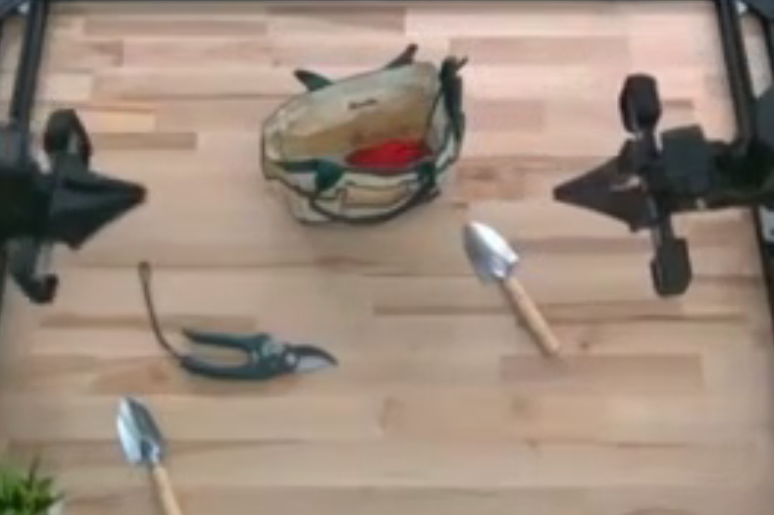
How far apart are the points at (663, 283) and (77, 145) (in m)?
0.556
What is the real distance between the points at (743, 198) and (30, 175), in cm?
61.7
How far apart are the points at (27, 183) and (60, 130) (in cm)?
6.0
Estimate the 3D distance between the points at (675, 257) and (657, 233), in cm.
3.8
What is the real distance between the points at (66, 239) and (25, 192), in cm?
5.4
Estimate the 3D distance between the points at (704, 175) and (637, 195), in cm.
7.0
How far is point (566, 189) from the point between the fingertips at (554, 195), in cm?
1.2
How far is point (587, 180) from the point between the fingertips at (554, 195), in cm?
3.1
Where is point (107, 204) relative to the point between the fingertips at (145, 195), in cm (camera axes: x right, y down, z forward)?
-3.0, 0.7, -1.5
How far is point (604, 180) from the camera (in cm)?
82.2
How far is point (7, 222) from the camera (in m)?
0.819
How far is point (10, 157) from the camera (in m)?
0.779
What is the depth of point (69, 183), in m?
0.838
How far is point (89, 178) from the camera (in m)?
0.840
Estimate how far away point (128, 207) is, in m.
0.834
